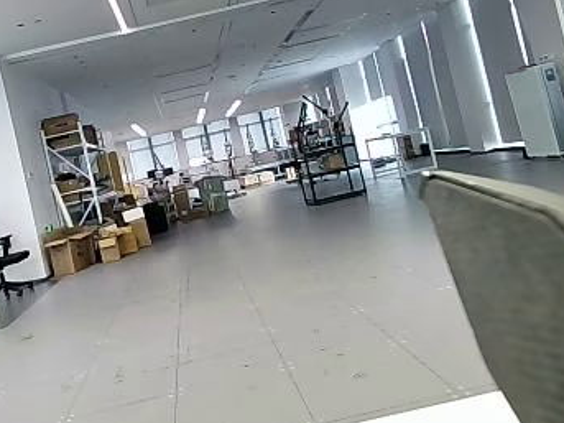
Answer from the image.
Operator: Looking at this photo, would you say point (176, 415) is nearer to the camera than point (484, 188)? (Y/N)
Robot: N
Operator: Looking at this photo, would you say point (546, 288) is nearer to the camera than point (184, 407)? (Y/N)
Robot: Y
Operator: Depth reading at point (527, 223), in inches? Number only.
Robot: 2.8
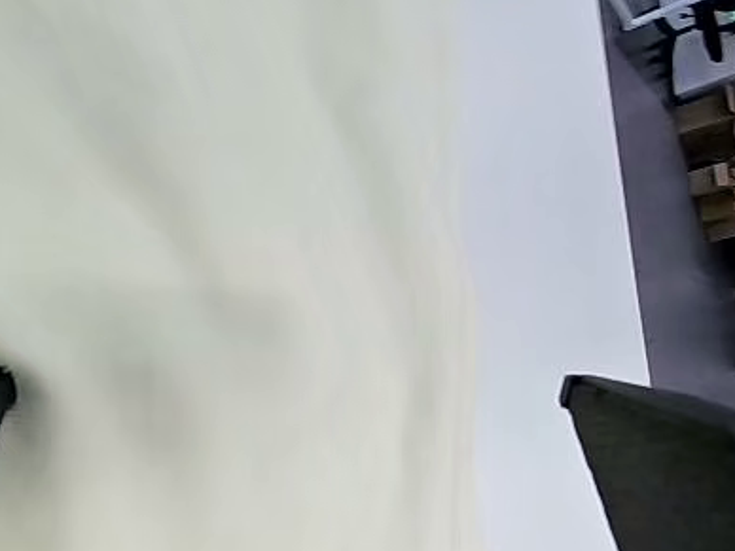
Operator: Looking at this photo, would you say point (438, 373) is nearer to the camera than point (330, 345)? (Y/N)
Robot: N
Operator: Looking at this photo, would you say point (362, 445) is nearer to the camera than point (76, 63)? (Y/N)
Robot: N
Operator: Depth reading at point (491, 248), in inches? Number only.
Robot: 10.0
